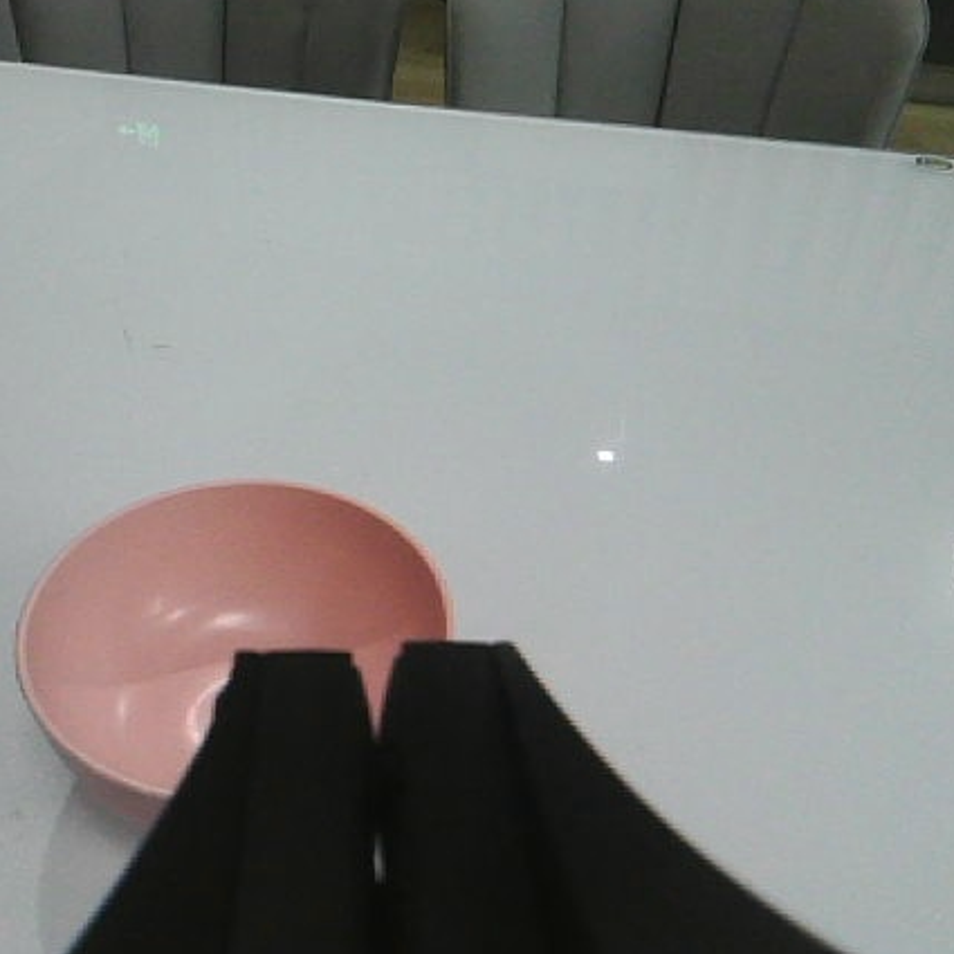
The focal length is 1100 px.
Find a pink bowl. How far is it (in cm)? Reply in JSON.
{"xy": [205, 573], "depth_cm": 39.7}
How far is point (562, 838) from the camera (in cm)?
8.3
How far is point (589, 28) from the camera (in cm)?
122.2
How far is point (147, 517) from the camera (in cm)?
38.5
